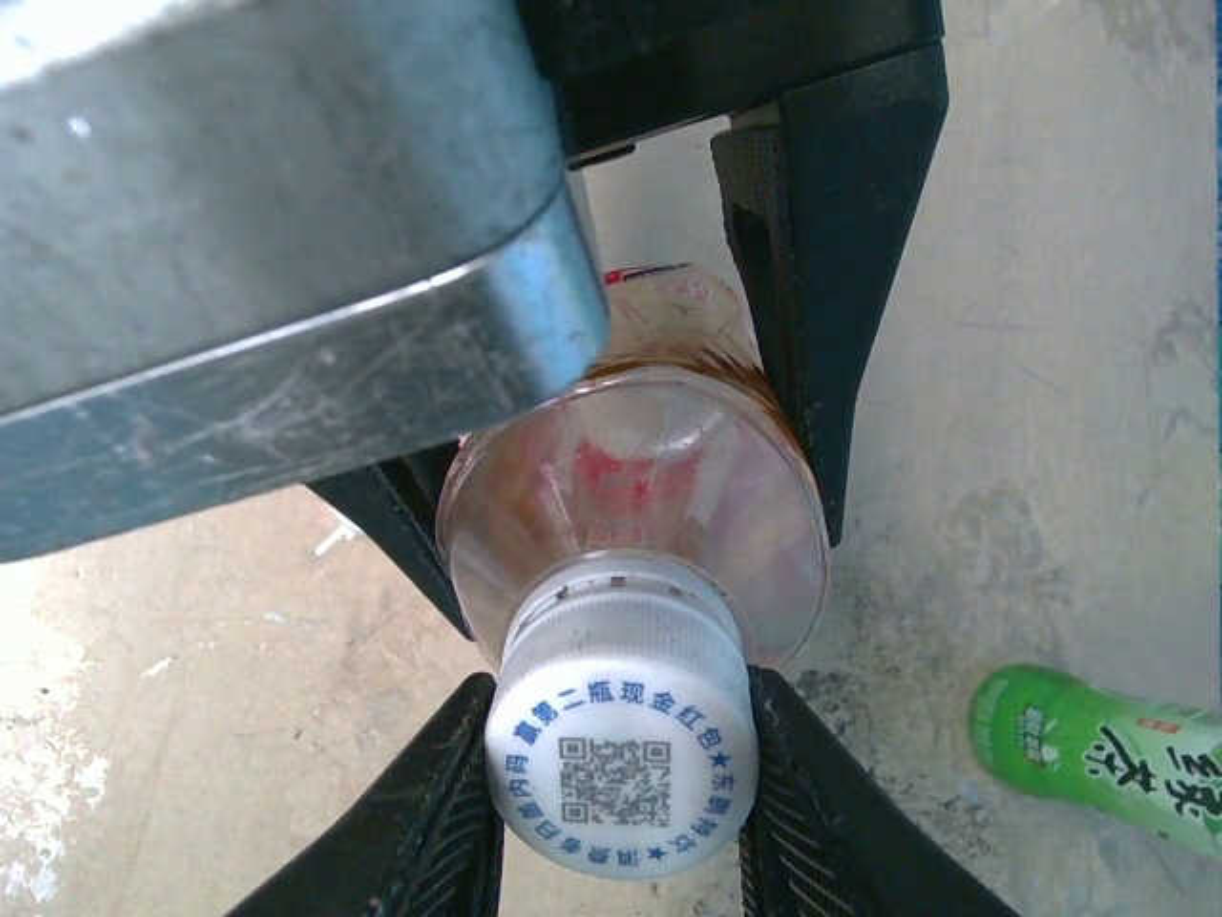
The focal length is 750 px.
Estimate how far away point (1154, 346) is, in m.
0.497
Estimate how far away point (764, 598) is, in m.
0.115
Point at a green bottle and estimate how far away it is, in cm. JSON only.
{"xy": [1135, 759], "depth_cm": 32.8}
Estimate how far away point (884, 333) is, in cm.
42.1
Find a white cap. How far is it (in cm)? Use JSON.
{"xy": [621, 746], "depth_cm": 7.7}
